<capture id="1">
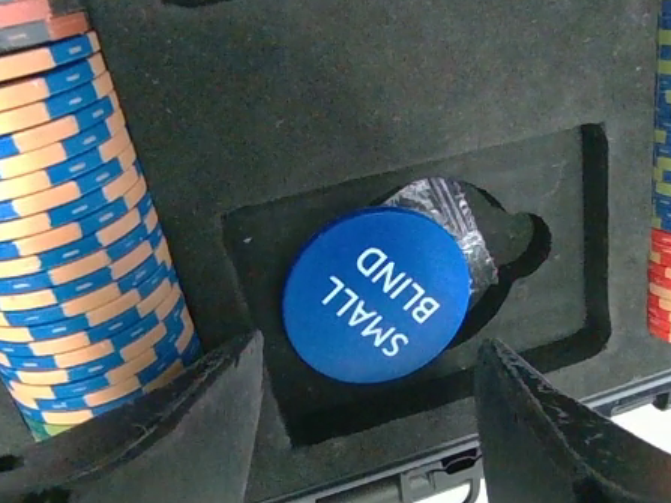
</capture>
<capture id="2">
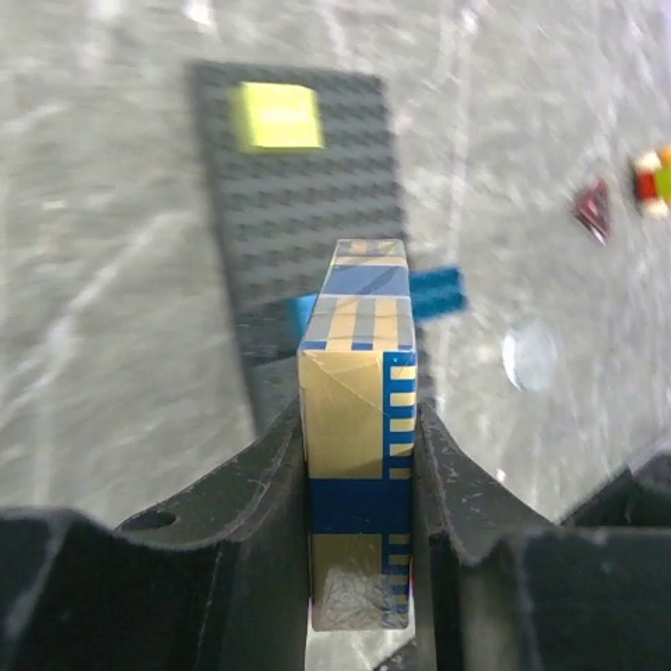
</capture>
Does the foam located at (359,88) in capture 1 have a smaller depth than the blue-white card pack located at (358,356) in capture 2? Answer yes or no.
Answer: no
